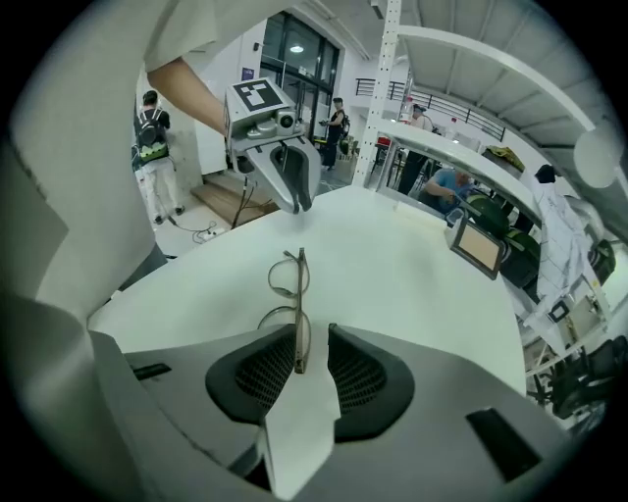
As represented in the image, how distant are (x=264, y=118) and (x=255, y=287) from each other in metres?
0.220

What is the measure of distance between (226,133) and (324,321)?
281 mm

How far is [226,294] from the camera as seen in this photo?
15.7 cm

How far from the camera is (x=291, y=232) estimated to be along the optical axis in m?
0.261

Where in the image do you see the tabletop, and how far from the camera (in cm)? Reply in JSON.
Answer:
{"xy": [412, 264], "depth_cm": 23.9}

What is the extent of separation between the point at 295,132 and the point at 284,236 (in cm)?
16.3

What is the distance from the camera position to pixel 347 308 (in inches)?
6.54

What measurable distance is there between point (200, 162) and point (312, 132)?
166.38 inches

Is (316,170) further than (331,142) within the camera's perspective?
No

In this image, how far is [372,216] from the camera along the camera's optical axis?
357 millimetres

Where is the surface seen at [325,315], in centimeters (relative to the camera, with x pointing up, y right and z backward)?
(-7.3, 1.3, -15.7)

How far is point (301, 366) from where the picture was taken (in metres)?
0.114

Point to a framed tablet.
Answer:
[478, 248]

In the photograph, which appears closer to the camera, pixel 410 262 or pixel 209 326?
pixel 209 326

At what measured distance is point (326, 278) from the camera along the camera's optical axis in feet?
0.639

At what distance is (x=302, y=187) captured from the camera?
172 mm

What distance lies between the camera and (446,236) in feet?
1.114

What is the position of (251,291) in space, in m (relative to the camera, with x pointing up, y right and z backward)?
(-0.049, -0.073, -0.165)

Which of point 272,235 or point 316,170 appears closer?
point 316,170
